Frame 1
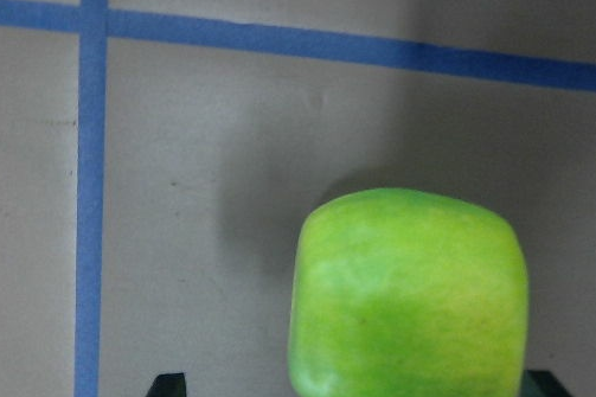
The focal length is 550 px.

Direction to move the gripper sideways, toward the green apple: right.
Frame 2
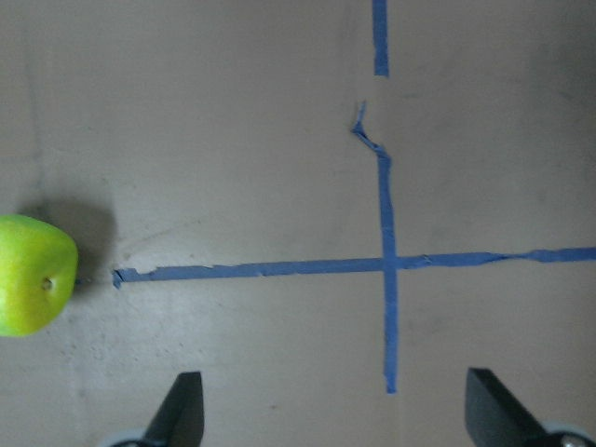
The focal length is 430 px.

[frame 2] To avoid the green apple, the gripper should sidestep right.
